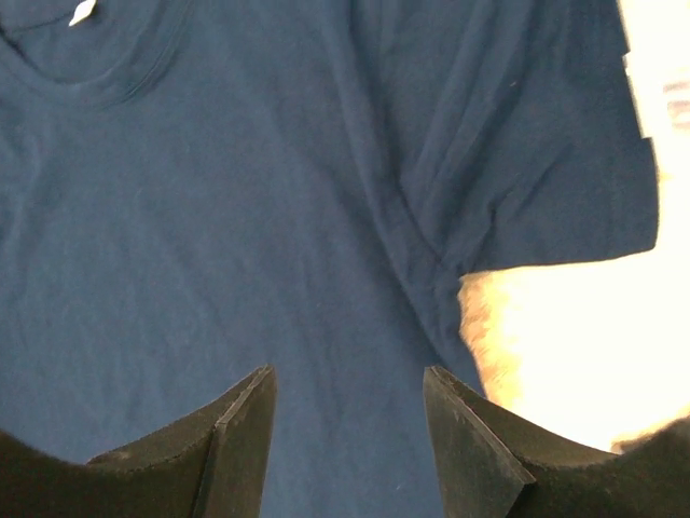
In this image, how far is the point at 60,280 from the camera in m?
0.336

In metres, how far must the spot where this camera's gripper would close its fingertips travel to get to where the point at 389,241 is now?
0.094

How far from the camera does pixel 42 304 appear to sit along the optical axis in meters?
0.345

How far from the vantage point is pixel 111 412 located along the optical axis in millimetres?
325

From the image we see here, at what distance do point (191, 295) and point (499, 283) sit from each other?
0.183 meters

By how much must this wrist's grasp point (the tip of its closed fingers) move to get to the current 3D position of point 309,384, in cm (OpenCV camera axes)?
(-2.1, 3.3, 11.8)

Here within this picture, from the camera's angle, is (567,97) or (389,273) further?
(389,273)

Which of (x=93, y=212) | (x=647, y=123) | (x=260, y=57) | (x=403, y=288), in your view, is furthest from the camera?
(x=93, y=212)

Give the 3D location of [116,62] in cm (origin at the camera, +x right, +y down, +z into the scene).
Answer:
(-14.8, -12.7, 30.6)

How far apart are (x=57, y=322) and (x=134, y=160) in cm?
13.6

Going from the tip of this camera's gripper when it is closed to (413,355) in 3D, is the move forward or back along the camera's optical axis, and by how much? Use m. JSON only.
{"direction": "forward", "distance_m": 0.088}

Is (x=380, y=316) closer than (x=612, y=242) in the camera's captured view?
No

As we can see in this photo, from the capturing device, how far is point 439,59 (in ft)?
0.744

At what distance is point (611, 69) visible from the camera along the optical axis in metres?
0.195

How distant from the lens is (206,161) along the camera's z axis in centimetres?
28.2

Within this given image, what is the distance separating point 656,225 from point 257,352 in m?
0.213

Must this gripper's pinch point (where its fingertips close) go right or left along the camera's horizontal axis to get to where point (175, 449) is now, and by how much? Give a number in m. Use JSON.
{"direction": "left", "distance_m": 0.029}

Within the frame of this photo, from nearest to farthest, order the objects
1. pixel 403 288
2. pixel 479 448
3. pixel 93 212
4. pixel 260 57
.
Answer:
pixel 479 448 → pixel 403 288 → pixel 260 57 → pixel 93 212

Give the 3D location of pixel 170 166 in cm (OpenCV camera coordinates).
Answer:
(-10.8, -5.7, 29.3)

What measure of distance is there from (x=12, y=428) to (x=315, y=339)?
0.922 feet

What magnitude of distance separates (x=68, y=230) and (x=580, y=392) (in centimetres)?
33.5

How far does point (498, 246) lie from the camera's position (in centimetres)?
21.9

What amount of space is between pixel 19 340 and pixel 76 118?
17.4cm

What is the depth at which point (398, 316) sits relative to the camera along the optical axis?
0.775 feet

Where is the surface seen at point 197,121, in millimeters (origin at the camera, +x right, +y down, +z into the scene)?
(-88, -82, 283)

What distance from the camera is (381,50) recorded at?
9.25 inches
